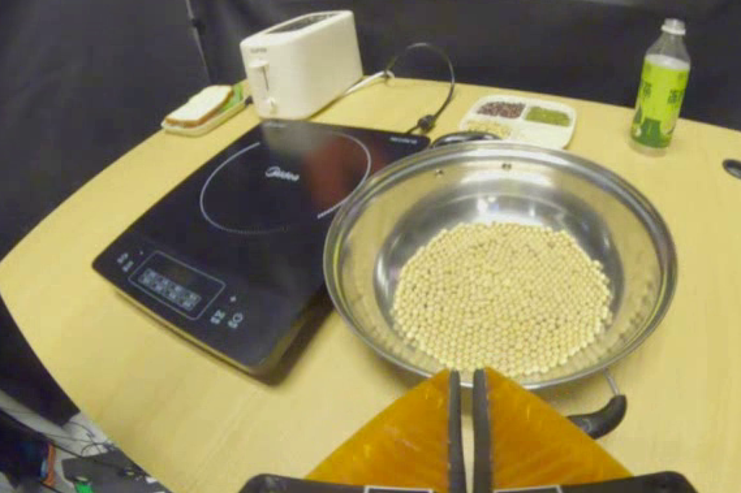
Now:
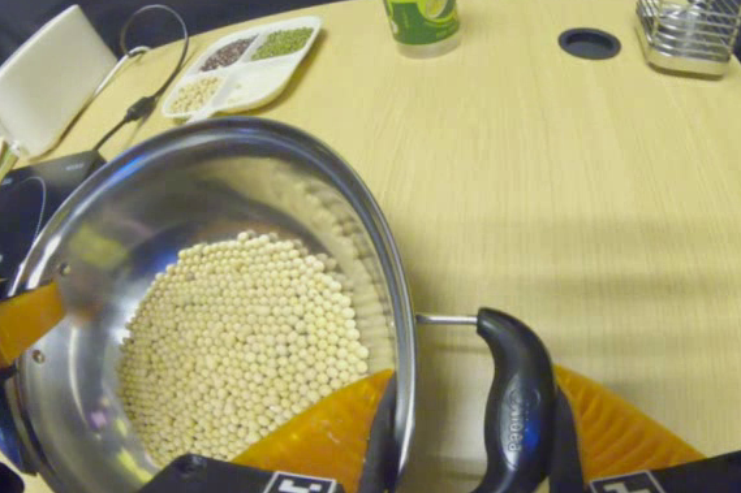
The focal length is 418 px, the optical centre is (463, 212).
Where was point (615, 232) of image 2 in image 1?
out of view
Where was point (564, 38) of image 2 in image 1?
[725, 163]
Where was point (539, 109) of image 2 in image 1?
[715, 200]
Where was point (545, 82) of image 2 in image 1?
[712, 188]
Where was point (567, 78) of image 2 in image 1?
[724, 188]
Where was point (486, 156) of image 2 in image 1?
[691, 218]
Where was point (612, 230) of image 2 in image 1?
out of view
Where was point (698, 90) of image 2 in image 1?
out of view
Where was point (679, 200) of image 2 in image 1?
out of view
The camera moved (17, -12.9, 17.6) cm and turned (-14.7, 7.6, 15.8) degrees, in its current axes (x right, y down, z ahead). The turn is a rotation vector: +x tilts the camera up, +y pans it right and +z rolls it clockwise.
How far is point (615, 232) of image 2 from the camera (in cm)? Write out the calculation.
In image 1: out of view, so can't triangulate
Estimated depth ≈ 22.8 cm
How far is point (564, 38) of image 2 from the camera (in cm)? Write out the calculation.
In image 1: (725, 163)
Lens distortion: too large to triangulate
Estimated depth ≈ 34.9 cm
